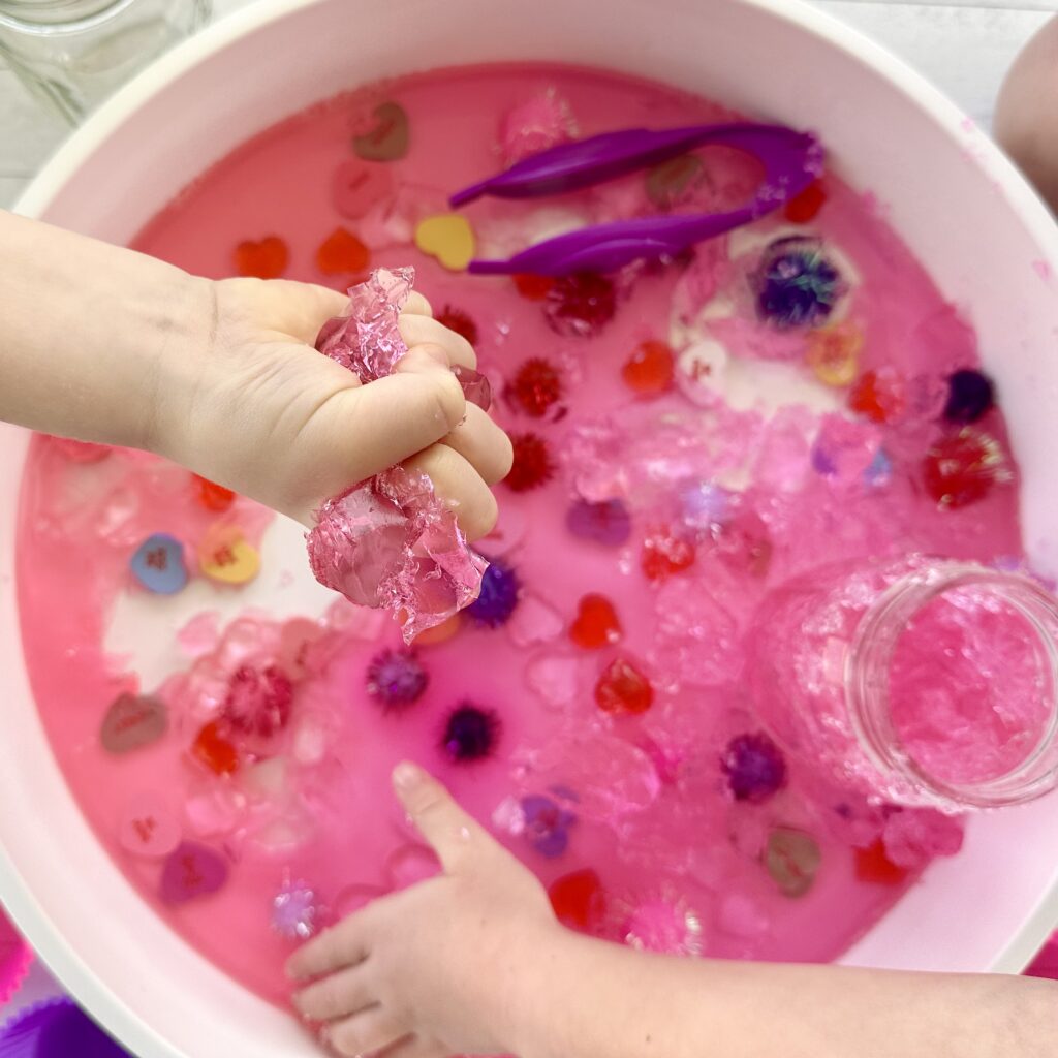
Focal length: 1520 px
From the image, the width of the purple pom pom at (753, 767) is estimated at 2.3 centimeters.
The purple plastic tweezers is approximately 4.5 centimeters in width.
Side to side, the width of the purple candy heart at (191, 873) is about 2.3 centimeters.
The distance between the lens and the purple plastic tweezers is 52.6 centimeters.
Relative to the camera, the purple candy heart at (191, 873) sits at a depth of 51.6 centimeters.
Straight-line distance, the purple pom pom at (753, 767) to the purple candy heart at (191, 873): 19.3 centimeters.
